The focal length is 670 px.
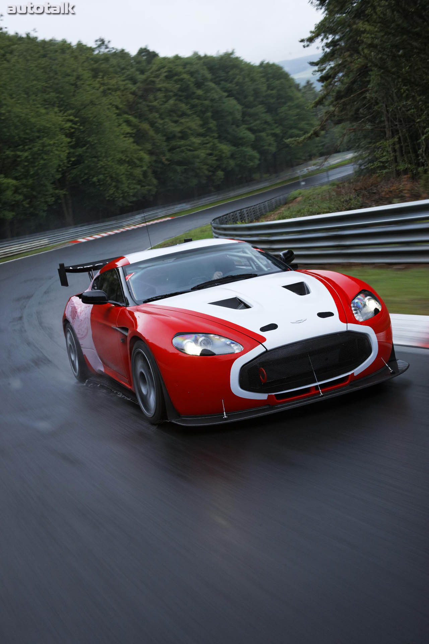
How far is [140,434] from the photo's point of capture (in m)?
4.61

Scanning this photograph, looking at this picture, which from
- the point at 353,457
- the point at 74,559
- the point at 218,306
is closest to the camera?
the point at 74,559

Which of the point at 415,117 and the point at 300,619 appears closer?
the point at 300,619

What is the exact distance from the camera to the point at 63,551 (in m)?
3.03

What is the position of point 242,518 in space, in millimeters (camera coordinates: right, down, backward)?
(130, 900, -3070)

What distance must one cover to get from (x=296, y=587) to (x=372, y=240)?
26.0 feet

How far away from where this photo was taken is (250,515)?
3098 mm

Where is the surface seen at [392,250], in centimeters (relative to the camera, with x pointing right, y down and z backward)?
(252, -102, -950)

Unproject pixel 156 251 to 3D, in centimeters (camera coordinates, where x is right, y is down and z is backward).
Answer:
(-51, -62, -597)

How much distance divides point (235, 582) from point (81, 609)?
1.92 feet

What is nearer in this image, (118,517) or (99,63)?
(118,517)

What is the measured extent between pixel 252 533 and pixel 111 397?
10.0ft

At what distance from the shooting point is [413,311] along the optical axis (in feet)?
24.1

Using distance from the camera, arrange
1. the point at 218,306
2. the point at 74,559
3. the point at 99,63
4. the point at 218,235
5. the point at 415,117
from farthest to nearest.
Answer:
the point at 99,63 → the point at 415,117 → the point at 218,235 → the point at 218,306 → the point at 74,559

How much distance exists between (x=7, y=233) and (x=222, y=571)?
148ft

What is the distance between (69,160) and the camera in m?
50.8

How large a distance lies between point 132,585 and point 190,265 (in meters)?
3.32

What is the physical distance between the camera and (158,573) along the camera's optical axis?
8.84 ft

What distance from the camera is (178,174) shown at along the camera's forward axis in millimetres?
65812

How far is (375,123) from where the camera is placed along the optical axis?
29.3 metres

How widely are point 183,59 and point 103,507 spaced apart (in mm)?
74844

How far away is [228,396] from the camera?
4.09 metres
